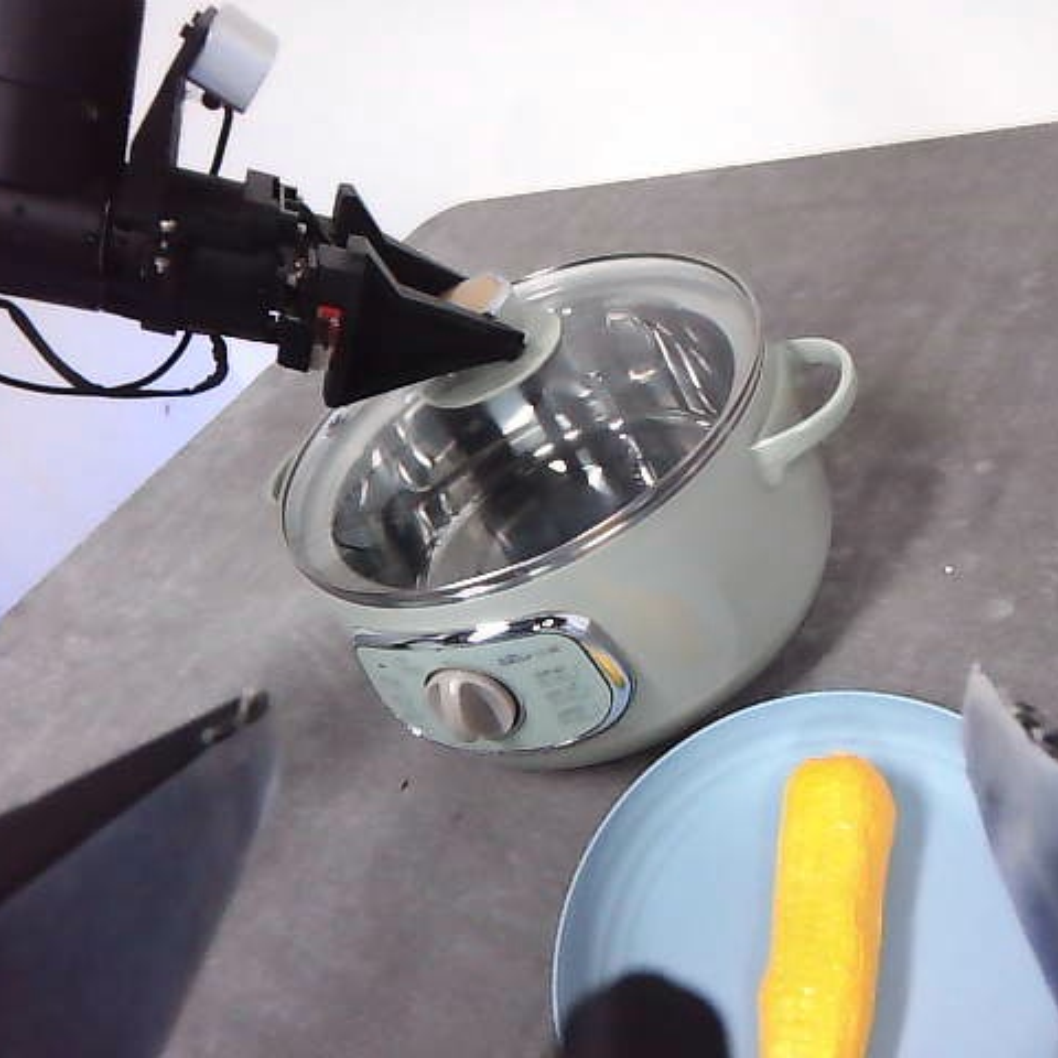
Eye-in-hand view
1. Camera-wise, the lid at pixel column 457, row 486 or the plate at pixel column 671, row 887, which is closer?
plate
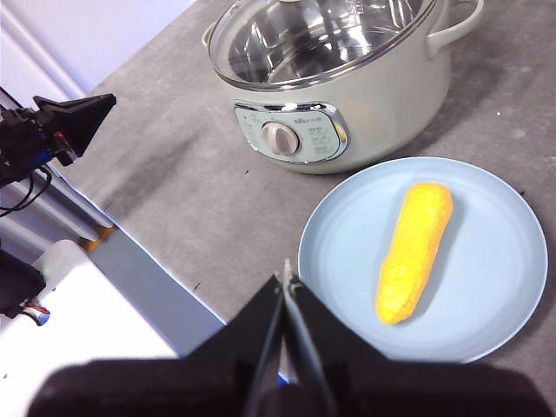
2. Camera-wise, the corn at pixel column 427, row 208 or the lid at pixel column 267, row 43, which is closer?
corn
